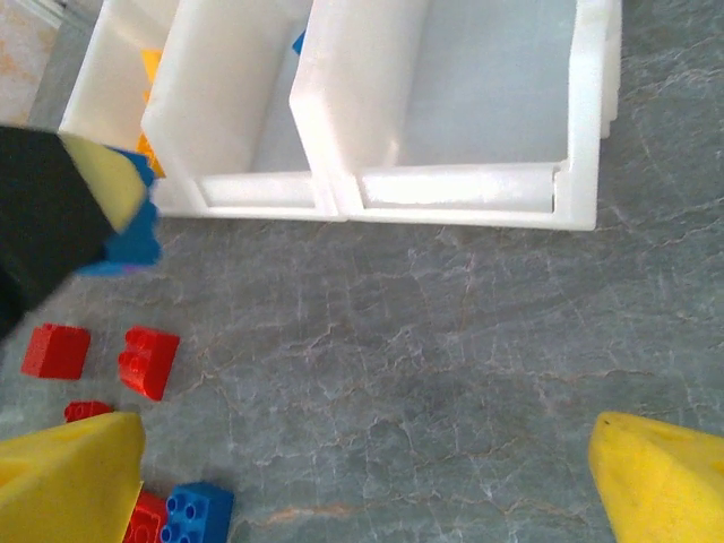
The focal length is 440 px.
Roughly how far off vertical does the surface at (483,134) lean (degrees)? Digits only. 89
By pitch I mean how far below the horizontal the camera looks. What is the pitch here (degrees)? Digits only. 56
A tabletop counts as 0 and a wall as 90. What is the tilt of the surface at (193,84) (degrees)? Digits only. 88
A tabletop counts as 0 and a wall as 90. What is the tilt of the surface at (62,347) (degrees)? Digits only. 88
